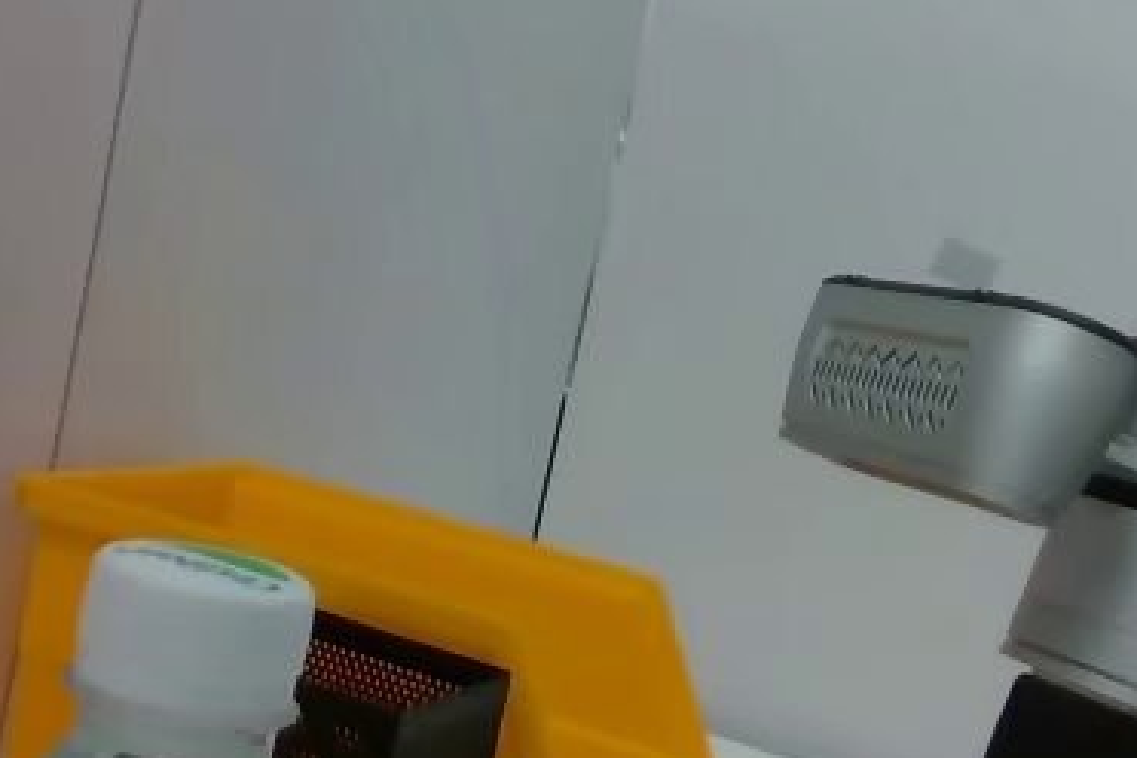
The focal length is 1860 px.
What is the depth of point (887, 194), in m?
0.972
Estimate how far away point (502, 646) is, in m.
0.556
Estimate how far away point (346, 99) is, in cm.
78.4
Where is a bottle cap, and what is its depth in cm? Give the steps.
Position in the image: (194, 631)
Endpoints: (80, 612), (303, 651)
Span in pixels = √((303 - 80)² + (651 - 612)²) = 226 px
Real span ≈ 3.1 cm
Distance from the camera = focal length · real span / span in pixels = 1860 · 3.1 / 226 = 25.5 cm
